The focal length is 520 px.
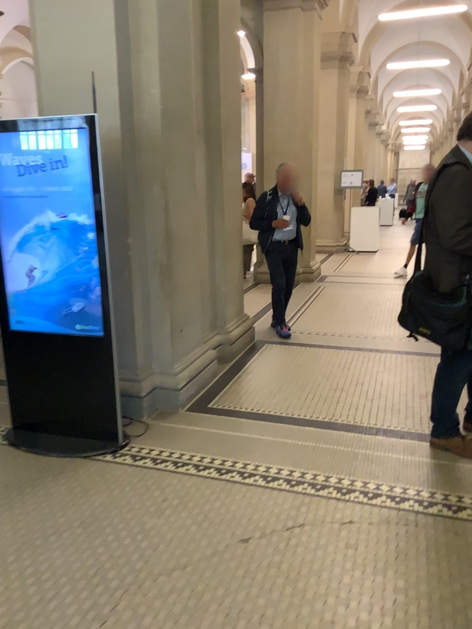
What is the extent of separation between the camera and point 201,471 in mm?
2750

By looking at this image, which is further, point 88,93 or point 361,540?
point 88,93

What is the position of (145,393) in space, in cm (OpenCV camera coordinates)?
(-60, 53, 340)

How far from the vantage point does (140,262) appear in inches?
132

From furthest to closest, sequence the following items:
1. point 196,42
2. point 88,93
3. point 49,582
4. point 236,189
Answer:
point 236,189, point 196,42, point 88,93, point 49,582

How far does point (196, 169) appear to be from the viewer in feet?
13.8

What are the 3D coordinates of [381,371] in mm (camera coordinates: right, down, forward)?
(1149, 466, 4164)

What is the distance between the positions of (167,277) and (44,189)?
0.95 metres

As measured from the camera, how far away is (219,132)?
4266 mm

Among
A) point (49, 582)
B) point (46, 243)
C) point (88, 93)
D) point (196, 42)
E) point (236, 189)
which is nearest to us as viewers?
point (49, 582)

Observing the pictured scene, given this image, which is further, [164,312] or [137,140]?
[164,312]

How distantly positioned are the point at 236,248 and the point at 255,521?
9.49 ft

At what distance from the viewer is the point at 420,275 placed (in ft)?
8.81

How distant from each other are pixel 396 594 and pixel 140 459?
1498 mm

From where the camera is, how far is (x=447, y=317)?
2555 millimetres

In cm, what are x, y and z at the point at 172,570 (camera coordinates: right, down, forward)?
(-25, 101, 204)

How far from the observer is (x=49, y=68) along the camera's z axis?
3125 millimetres

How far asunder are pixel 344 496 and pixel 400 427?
860 millimetres

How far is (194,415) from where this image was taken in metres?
3.44

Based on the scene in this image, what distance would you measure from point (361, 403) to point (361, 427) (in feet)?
1.25

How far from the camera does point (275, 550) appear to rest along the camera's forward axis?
84.4 inches

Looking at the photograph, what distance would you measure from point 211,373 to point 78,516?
1831 millimetres

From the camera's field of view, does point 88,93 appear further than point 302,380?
No
